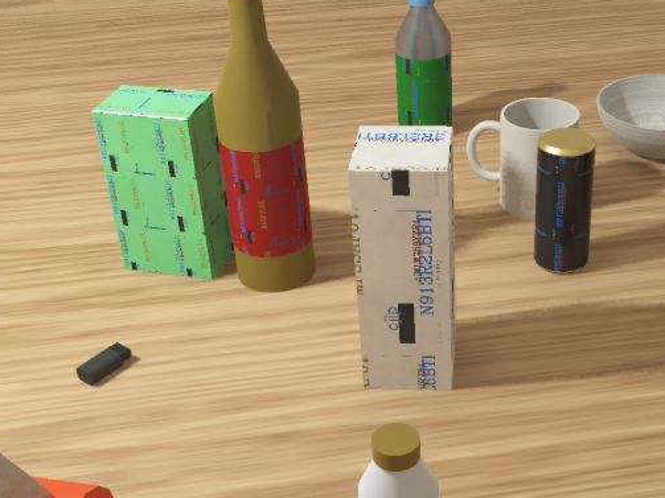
<question>Estimate the distance that separates the surface at x=407, y=25 and the plug @ x=103, y=363. (in centimetres)</question>
<answer>53.3 cm</answer>
<question>Estimate the distance that separates the surface at x=117, y=171 and the bottle @ x=423, y=64. (in centimetres)</question>
<answer>39.0 cm</answer>
<question>Estimate the distance that separates the can @ x=563, y=200 and the surface at x=432, y=95. (in centimetres)</question>
<answer>31.7 cm</answer>
<question>Estimate the distance that separates the surface at x=224, y=258 and the surface at x=348, y=315. (in centimetres)</question>
<answer>16.0 cm</answer>
<question>Estimate the distance that separates the surface at x=571, y=194 and the surface at x=456, y=74. (in centimetres)</question>
<answer>50.7 cm</answer>
<question>In terms of depth, which comes first from the camera: the bottle @ x=423, y=64 or the can @ x=563, y=200?</question>
<answer>the can</answer>
